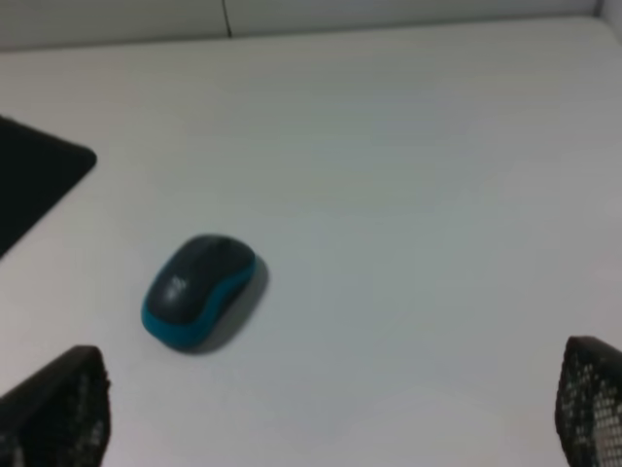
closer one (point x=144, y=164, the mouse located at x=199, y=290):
the mouse located at x=199, y=290
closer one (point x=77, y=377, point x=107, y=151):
point x=77, y=377
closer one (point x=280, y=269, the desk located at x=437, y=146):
point x=280, y=269
